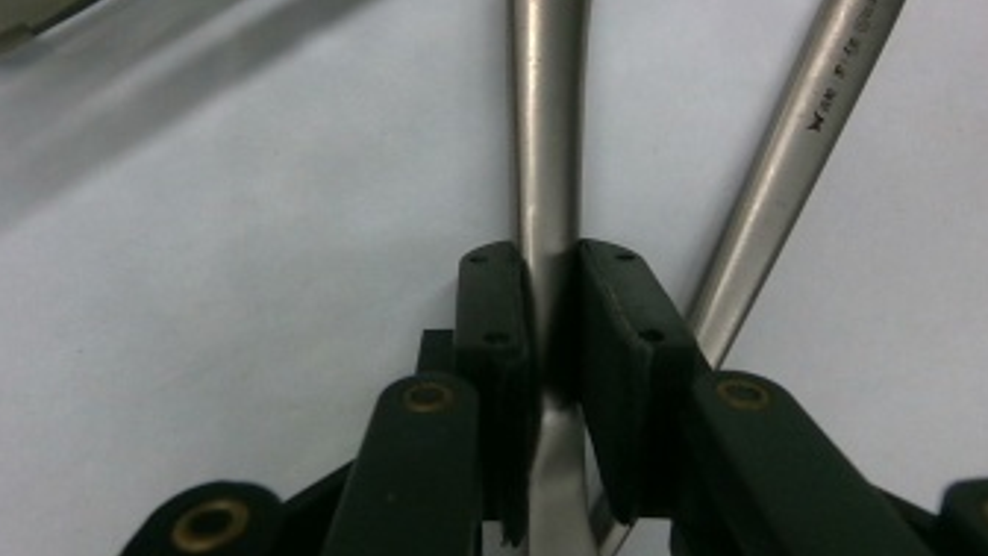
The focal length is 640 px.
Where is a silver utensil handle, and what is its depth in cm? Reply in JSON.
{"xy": [860, 10], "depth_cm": 11.5}
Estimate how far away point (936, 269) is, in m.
0.118
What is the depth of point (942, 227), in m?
0.118
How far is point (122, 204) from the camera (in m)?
0.102
